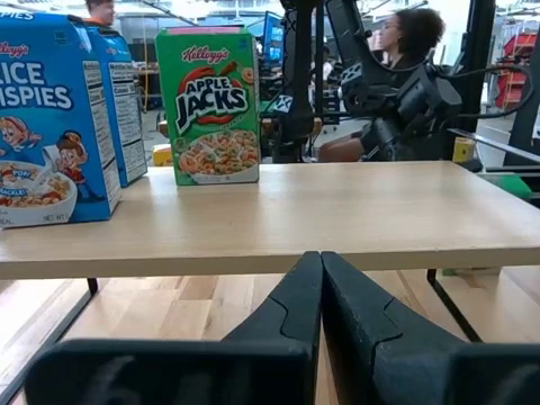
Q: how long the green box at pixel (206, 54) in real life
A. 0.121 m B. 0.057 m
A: A
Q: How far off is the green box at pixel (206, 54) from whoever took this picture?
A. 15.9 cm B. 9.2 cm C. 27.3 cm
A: C
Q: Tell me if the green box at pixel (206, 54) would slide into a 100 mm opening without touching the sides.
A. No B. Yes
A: B
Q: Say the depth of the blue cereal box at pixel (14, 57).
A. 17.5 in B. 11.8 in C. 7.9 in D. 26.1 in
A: C
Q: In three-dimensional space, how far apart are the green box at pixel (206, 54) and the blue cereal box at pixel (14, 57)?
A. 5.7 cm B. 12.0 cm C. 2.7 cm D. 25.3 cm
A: B
